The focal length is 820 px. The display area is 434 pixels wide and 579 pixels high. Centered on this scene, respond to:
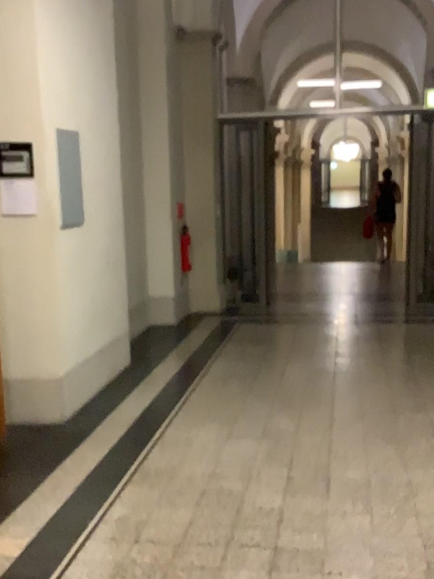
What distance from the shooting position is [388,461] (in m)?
4.30

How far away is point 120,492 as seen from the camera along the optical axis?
396 centimetres

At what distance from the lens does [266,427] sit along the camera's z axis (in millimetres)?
4948

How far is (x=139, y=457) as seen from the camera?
445 centimetres

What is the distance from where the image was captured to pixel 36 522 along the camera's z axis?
143 inches

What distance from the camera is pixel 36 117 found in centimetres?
497

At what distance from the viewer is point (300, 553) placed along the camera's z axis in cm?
326

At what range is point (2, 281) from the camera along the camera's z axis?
4.97 metres
